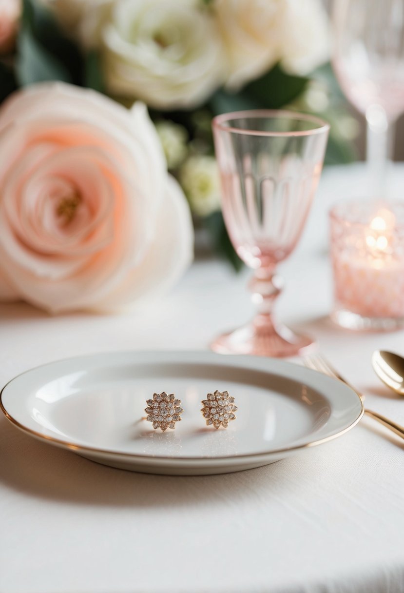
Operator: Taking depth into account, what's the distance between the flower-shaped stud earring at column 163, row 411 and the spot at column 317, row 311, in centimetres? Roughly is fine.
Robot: 20 centimetres
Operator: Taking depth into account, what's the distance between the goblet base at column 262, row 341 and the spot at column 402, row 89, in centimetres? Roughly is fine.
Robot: 19 centimetres
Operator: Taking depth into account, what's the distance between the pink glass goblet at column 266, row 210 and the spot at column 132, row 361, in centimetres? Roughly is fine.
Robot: 11 centimetres
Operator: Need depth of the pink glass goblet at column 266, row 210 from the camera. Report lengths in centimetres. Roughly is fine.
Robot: 58 centimetres
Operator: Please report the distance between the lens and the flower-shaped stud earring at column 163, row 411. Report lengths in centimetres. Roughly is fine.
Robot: 47 centimetres
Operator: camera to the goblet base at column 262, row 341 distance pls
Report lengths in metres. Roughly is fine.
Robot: 0.59 metres
